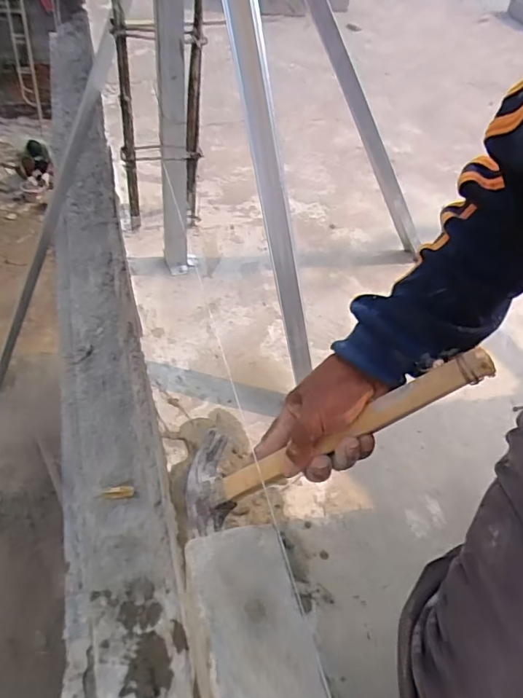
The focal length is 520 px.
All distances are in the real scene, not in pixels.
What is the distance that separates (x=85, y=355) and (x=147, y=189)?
1.612 feet

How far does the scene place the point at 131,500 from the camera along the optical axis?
1.126m

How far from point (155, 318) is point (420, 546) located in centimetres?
54.1

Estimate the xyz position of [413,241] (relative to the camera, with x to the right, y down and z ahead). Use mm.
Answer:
(303, -214, 1046)

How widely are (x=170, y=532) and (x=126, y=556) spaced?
0.202 meters

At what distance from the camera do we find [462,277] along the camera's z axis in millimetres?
405

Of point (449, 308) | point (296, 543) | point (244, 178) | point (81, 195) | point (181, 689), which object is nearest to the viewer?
point (449, 308)

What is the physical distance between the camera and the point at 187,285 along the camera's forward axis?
38.32 inches

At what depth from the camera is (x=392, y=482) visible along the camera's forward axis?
2.405 feet

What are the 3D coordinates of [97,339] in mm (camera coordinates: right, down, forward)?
(-457, -25, 1468)

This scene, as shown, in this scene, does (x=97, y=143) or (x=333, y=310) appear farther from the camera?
(x=97, y=143)

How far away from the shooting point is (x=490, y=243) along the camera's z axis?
1.282 feet

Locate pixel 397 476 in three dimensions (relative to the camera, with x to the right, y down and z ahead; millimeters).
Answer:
(192, 180, 741)

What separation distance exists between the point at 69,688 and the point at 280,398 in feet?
2.211

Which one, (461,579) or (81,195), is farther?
(81,195)

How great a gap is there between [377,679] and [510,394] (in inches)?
19.71

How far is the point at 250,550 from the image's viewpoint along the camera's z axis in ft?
1.343

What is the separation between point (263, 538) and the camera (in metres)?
0.418

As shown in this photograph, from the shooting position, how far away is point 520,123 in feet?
1.053

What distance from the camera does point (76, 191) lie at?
202.7 cm

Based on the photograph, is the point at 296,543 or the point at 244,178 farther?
the point at 244,178

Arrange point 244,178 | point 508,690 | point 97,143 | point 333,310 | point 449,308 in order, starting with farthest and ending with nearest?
point 97,143 → point 244,178 → point 333,310 → point 449,308 → point 508,690

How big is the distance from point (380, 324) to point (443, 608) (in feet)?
0.762
